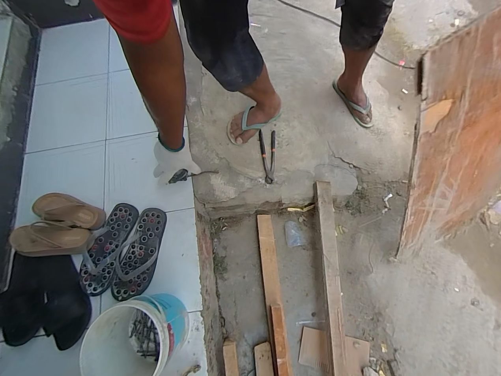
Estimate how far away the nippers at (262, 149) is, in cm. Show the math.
Endpoints: (271, 131), (271, 184)
True size ~ 19.9 cm
Apparent size = 184 - 131 = 53 px
Focal length ~ 240 px
Distance = focal length * true size / apparent size = 240 * 19.9 / 53 = 90.1 cm
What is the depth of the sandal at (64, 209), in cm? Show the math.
Endpoints: (34, 202), (105, 219)
True size ~ 22.9 cm
Apparent size = sqrt((105 - 34)**2 + (219 - 202)**2) = 73 px
Distance = focal length * true size / apparent size = 240 * 22.9 / 73 = 75.3 cm
